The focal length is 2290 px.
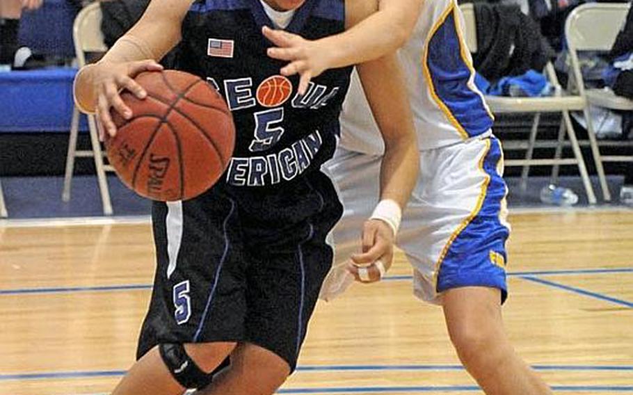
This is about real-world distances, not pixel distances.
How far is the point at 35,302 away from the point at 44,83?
4669mm

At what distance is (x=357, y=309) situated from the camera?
8.64 m

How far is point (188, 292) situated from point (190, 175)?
0.53 m

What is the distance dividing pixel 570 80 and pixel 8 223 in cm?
391

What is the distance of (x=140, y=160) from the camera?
4.23m

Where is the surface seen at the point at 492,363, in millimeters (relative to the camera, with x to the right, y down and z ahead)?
(386, 363, 5015)

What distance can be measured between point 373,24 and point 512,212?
8.15 metres

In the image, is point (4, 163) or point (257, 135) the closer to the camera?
point (257, 135)

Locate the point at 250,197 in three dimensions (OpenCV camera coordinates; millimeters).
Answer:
(-143, -1, 4925)

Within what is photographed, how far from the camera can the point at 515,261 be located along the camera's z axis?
1032 cm

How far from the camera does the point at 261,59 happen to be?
4686 millimetres

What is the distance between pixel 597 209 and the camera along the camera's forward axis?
13.0m

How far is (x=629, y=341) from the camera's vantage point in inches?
298

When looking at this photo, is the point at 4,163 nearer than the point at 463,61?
No

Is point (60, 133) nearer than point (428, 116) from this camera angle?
No

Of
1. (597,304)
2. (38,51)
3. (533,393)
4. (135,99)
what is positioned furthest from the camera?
(38,51)

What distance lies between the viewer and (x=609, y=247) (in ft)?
35.7

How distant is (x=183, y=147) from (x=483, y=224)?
1297 millimetres

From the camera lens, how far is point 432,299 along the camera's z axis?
18.1 ft

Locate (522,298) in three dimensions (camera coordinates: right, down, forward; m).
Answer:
(0.80, 0.39, 8.91)

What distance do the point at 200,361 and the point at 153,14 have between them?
716mm

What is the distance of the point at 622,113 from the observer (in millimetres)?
14606

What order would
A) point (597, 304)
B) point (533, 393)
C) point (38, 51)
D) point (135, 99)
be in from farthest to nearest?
point (38, 51)
point (597, 304)
point (533, 393)
point (135, 99)
